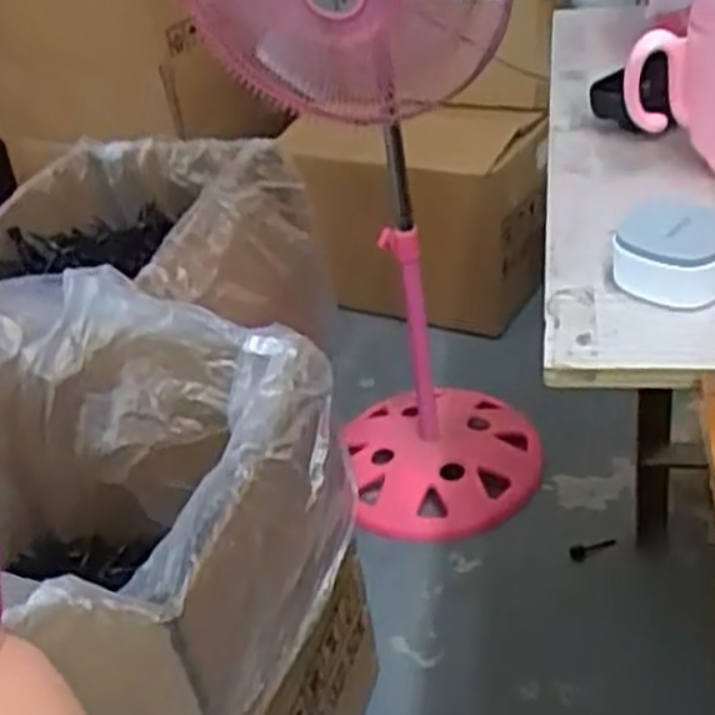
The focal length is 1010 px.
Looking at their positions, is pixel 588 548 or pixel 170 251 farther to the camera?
pixel 588 548

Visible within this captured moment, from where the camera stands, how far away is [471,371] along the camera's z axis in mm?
1756

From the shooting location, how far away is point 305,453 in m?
0.852

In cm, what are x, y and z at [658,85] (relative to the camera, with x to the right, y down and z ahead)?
(19.0, -17.2, 62.5)

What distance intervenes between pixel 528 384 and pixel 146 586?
1044 mm

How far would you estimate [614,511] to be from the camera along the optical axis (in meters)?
1.310

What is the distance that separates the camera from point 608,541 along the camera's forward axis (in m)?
1.269

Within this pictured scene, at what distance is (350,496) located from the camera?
0.982 m

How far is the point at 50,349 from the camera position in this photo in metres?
0.963

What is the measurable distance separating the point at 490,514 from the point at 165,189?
0.639 metres

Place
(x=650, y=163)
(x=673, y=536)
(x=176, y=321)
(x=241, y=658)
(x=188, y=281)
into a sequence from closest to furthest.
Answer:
(x=650, y=163) → (x=241, y=658) → (x=176, y=321) → (x=188, y=281) → (x=673, y=536)

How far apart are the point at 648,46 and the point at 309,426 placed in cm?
45.5

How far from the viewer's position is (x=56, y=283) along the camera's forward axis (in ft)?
3.357

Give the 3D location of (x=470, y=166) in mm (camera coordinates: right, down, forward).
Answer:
(183, -308, 1611)

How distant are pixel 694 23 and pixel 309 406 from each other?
46.7cm

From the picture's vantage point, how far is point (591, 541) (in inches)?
50.50

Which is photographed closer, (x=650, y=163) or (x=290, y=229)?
(x=650, y=163)

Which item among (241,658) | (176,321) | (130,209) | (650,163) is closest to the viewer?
(650,163)

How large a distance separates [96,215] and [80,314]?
1.637ft

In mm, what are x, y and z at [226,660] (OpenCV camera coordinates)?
(-95, 222, 752)

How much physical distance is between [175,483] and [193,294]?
0.231 metres

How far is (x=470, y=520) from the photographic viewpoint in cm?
135.2

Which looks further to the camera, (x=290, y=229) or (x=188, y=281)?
(x=290, y=229)
